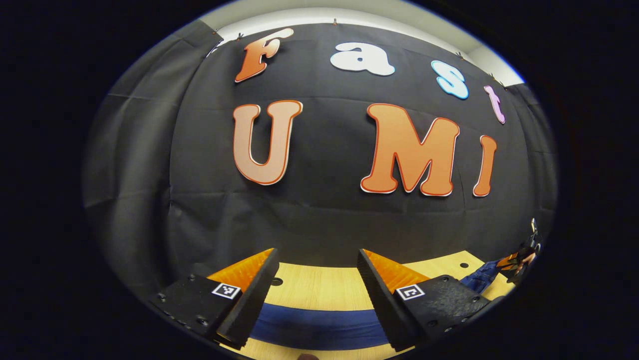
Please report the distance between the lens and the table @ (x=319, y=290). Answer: The camera is 18.4 inches from the table @ (x=319, y=290).
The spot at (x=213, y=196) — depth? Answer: Approximately 21.1 inches.
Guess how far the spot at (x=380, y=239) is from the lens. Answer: It's about 20.7 inches away.
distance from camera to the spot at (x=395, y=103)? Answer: That's 15.1 inches.
